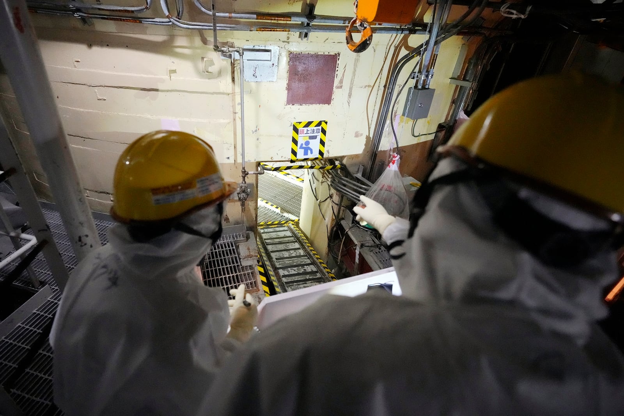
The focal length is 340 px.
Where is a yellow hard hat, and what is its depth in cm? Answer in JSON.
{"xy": [167, 177], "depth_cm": 82.8}
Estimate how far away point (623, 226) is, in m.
0.550
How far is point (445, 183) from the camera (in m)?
0.638
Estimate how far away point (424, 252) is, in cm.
65.3
